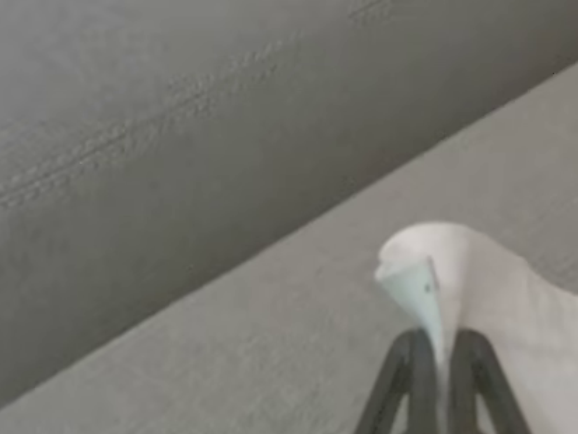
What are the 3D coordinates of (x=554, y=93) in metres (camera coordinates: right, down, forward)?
(0.110, -0.052, 0.275)

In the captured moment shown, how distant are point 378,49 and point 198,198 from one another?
0.127m

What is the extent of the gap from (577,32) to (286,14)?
23.1cm

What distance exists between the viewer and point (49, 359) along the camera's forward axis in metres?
0.336

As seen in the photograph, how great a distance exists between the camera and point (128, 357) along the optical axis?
21.2cm

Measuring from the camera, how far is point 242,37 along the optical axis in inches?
13.89

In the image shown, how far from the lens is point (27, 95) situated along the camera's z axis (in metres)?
0.327

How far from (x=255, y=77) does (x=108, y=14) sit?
0.071 metres

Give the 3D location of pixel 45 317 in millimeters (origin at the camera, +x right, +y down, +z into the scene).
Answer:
(-106, 46, 329)

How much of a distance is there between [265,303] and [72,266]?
14.0cm

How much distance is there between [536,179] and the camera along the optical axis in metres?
0.230

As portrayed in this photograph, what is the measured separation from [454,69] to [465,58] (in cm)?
1.1

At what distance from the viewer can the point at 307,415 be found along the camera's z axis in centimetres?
17.8

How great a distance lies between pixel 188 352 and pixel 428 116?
0.250 meters

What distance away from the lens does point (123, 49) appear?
0.342m

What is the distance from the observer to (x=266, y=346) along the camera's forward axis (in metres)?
0.201

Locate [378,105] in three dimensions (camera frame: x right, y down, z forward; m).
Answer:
(0.050, -0.061, 0.386)

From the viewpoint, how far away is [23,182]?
0.314 metres
